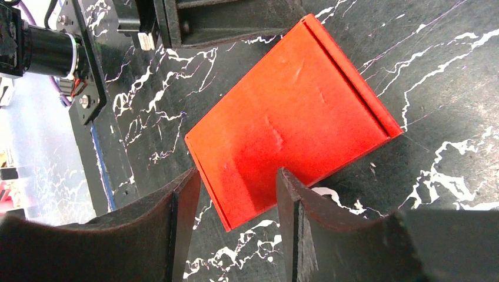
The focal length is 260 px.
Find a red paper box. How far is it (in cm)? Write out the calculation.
Pixel: (300, 118)
Opposite edges: (250, 70), (315, 182)
Size in pixels = √((315 − 250)² + (182 − 70)²) = 129 px
Real size ≈ 7.9 cm
Depth = focal length × real size / size in pixels = 260 × 7.9 / 129 = 15.9 cm
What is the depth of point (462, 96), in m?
0.122
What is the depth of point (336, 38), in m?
0.157
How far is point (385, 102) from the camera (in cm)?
14.2
